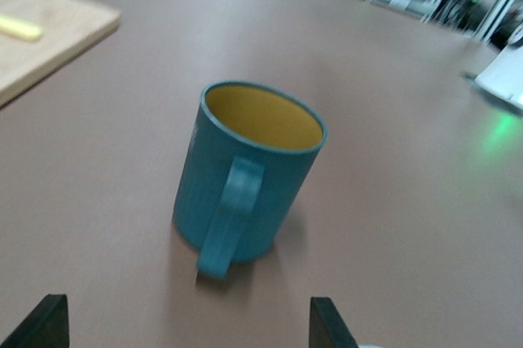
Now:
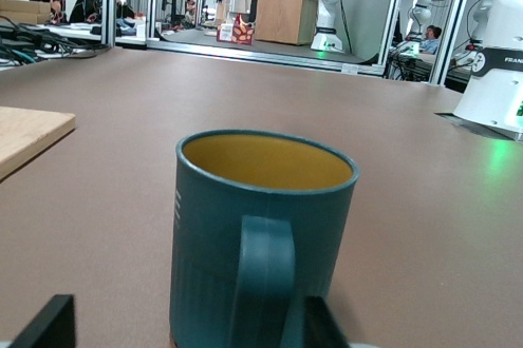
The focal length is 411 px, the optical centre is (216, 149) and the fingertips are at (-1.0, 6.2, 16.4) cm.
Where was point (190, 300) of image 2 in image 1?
[191, 198]
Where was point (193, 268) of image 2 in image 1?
[197, 180]
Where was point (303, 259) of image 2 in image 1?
[265, 195]
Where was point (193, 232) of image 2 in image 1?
[200, 158]
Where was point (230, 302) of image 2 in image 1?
[216, 206]
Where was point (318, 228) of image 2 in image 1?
[283, 175]
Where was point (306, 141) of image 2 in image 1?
[301, 104]
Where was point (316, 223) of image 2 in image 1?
[282, 171]
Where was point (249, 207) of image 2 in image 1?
[240, 151]
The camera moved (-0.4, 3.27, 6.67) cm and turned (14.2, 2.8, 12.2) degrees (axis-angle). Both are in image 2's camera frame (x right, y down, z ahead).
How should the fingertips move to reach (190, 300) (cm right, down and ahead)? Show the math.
Same point in image 1: (191, 198)
Lens distortion: small, but the shift is too small to rely on once the turn is undone
Depth by eye ≈ 17.7 cm
Right of the camera = (x − centre x) × depth ÷ focal length = (190 − 216) × 17.7 ÷ 411 = -1.1 cm
Down from the camera = (y − centre y) × depth ÷ focal length = (300 − 149) × 17.7 ÷ 411 = 6.5 cm
From the fingertips = (right, down, depth) − fingertips = (-1.1, 6.5, 17.7) − (-1.0, 6.2, 16.4) = (-0.1, 0.3, 1.3) cm
Is that point where the fingertips would close? maybe
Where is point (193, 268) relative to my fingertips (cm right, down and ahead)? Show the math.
Same point in image 1: (197, 180)
Lens distortion: small
With the camera's turn undone = (197, 180) rotated by (-14.2, -2.8, -12.2) degrees = (194, 292)
Parallax in y = 292 − 268 = 24 px
Pixels from centre = 292 − 149 = 143 px
Depth = (focal length × move down − pixels from centre × move ahead) ÷ parallax = (411 × 3.27 − 143 × 6.67) ÷ 24 = (1343.97 − 953.81) ÷ 24 = 390.16 ÷ 24 = 16.3 cm
Right of the camera = (x − centre x) × depth ÷ focal length = (193 − 216) × 16.3 ÷ 411 = -0.9 cm
Down from the camera = (y − centre y) × depth ÷ focal length = (268 − 149) × 16.3 ÷ 411 = 4.7 cm
From the fingertips = (right, down, depth) − fingertips = (-0.9, 4.7, 16.3) − (-1.0, 6.2, 16.4) = (0.1, -1.5, -0.1) cm
Is that point where the fingertips would close? maybe
